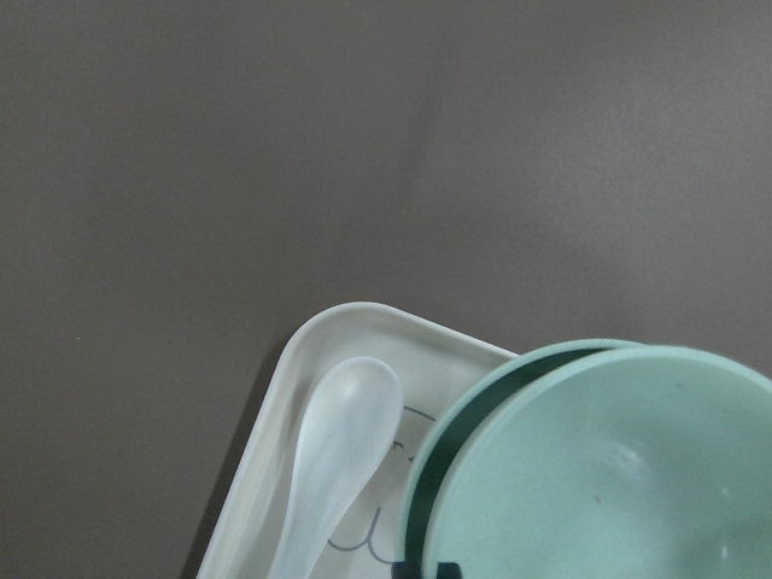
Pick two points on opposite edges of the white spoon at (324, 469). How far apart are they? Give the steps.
True span: about 2.9 cm
Edges: (294, 458), (364, 484)
Span in the image = sqrt((364 - 294)^2 + (484 - 458)^2) = 75 px
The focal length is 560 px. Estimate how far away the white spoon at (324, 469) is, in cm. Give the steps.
Distance = focal length * true span / span in the image = 560 * 2.9 / 75 = 21.7 cm
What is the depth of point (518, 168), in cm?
24.8
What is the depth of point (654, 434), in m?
0.186
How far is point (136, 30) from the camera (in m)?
0.233
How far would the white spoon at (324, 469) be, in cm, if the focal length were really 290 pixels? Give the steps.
Distance = focal length * true span / span in the image = 290 * 2.9 / 75 = 11.2 cm
